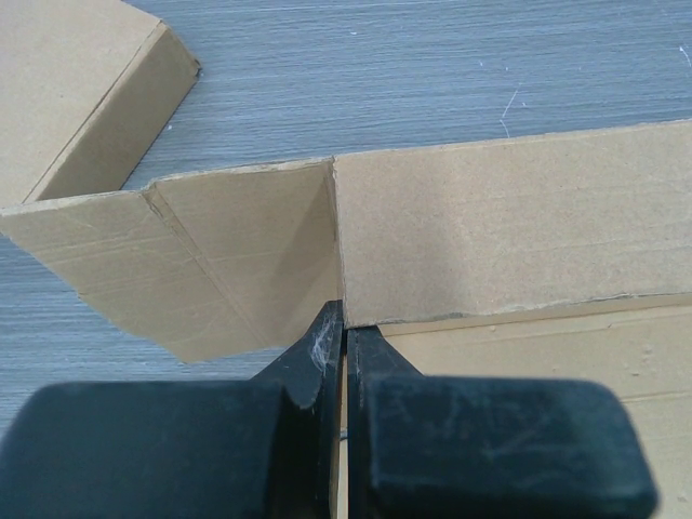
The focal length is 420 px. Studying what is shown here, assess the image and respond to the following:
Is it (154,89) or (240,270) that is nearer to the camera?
(240,270)

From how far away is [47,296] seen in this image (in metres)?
0.315

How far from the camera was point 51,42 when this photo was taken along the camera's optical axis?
29.7cm

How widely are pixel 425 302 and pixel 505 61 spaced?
0.303 metres

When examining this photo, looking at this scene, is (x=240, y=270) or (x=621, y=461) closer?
(x=621, y=461)

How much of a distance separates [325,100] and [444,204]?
245mm

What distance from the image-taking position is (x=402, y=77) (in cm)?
34.5

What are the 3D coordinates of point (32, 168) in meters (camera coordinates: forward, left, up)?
(0.272, 0.204, 0.061)

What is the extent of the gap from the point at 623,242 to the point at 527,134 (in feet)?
0.754

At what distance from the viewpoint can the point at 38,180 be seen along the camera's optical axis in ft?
0.884

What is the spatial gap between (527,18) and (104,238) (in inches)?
14.56

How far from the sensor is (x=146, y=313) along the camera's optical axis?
194 millimetres

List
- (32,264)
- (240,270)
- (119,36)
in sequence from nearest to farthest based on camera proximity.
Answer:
(240,270)
(119,36)
(32,264)

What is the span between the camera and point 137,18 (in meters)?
0.298

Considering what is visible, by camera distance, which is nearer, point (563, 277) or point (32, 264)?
point (563, 277)

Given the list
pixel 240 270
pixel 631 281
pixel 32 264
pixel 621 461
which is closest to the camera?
pixel 621 461

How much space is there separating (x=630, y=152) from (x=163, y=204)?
0.503ft

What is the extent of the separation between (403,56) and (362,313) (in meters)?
0.298

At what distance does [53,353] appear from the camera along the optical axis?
0.304 meters

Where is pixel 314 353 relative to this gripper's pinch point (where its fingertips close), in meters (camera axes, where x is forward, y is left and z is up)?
(-0.051, 0.005, -0.004)

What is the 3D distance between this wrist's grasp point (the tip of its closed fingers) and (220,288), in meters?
0.068

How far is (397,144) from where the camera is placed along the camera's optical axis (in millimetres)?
330

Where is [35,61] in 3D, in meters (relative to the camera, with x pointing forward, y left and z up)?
(0.294, 0.219, 0.141)

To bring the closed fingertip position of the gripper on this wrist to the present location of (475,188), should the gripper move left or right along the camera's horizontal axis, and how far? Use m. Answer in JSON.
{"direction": "right", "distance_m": 0.043}

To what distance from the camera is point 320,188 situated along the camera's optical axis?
0.148 metres

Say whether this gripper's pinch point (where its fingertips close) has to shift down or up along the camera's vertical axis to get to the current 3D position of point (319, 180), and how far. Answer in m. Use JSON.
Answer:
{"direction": "up", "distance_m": 0.045}

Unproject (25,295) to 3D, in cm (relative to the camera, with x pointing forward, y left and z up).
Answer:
(31.6, 24.2, -2.6)
